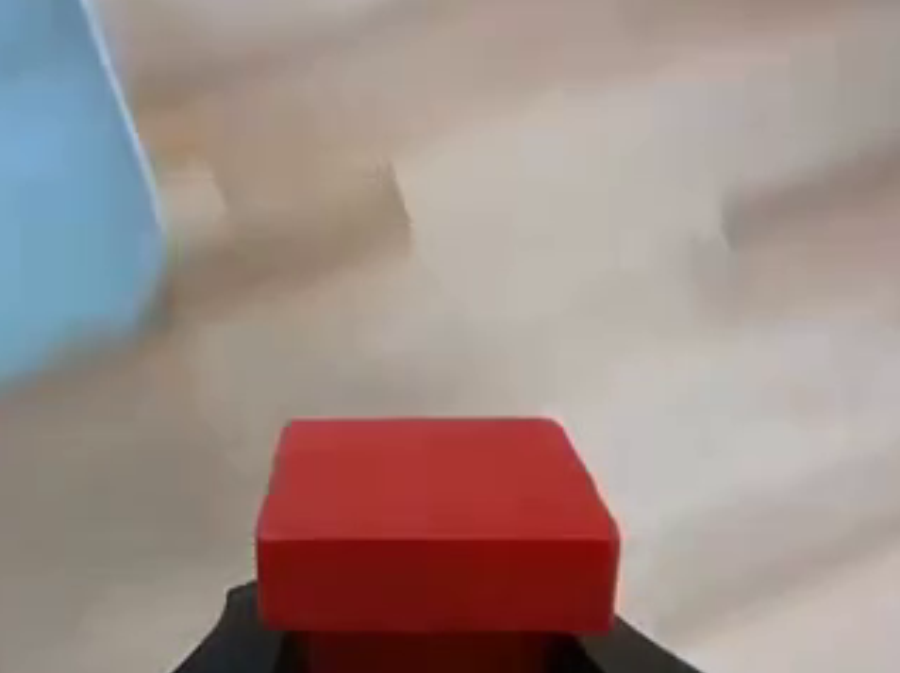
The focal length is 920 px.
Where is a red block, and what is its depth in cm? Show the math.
Pixel: (434, 533)
Edges: (258, 525), (612, 525)
Size in pixels = 612 - 258 = 354 px
Real size ≈ 3.2 cm
Distance from the camera = focal length × real size / size in pixels = 920 × 3.2 / 354 = 8.3 cm
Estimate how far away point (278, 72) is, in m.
0.285
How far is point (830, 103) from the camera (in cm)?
29.4
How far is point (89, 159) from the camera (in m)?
0.279
